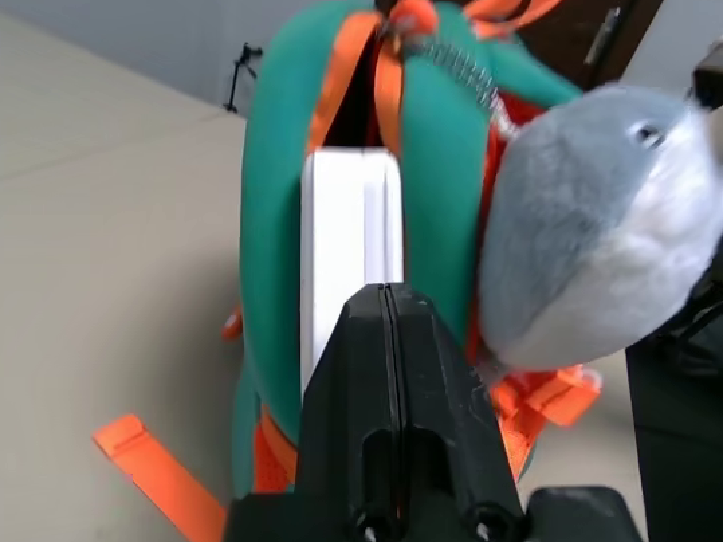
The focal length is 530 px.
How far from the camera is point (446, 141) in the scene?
171mm

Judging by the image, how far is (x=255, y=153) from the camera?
0.603ft

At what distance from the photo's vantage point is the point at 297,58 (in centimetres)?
18.8

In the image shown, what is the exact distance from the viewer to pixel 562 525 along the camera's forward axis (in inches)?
2.39

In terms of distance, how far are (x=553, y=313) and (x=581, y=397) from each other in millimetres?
96

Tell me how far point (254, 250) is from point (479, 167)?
0.079 meters

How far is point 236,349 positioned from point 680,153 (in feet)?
1.043

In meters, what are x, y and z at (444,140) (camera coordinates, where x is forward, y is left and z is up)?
(0.171, -0.026, 0.042)

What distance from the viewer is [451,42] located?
18.5 cm

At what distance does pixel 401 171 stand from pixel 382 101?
0.025 meters

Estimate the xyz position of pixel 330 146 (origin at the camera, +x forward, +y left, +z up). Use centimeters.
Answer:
(20.0, 1.2, 4.6)

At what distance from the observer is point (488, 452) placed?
0.246 feet

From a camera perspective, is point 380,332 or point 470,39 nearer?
point 380,332

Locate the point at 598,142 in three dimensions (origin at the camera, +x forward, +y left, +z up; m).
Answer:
(0.142, -0.063, 0.034)

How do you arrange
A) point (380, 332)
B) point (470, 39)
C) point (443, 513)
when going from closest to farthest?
point (443, 513) → point (380, 332) → point (470, 39)

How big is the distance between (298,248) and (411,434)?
110 mm

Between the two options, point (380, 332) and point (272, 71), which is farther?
point (272, 71)

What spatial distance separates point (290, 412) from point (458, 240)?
82 mm

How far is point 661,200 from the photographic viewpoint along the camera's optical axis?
0.440ft

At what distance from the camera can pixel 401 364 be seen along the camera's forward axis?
9.1 centimetres

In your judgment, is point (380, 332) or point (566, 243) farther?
point (566, 243)

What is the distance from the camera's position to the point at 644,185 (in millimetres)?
134

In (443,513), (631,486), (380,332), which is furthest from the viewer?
(631,486)
